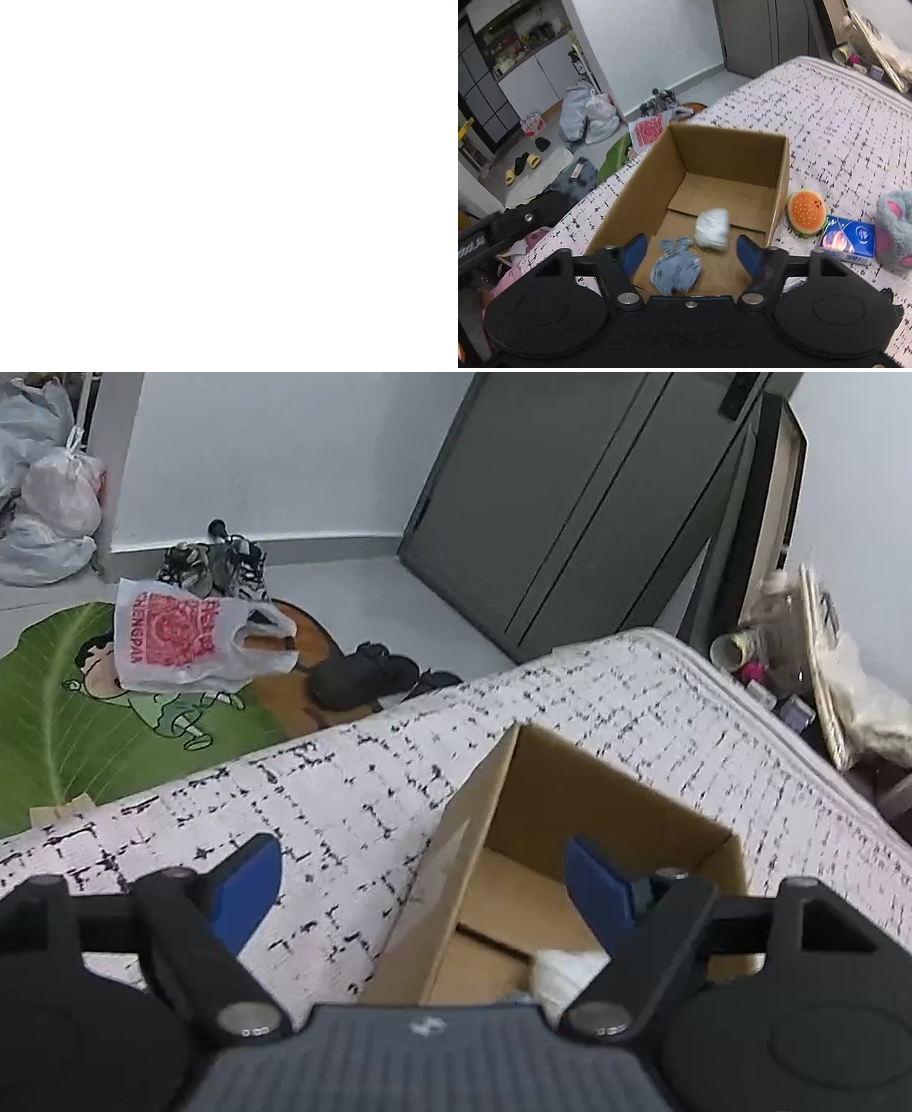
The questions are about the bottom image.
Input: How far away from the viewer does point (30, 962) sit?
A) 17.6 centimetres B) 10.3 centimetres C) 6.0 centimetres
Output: C) 6.0 centimetres
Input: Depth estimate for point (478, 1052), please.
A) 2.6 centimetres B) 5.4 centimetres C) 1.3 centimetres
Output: B) 5.4 centimetres
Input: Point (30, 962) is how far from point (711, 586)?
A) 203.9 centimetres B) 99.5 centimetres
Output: B) 99.5 centimetres
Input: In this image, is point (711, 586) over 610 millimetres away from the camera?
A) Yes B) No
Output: A) Yes
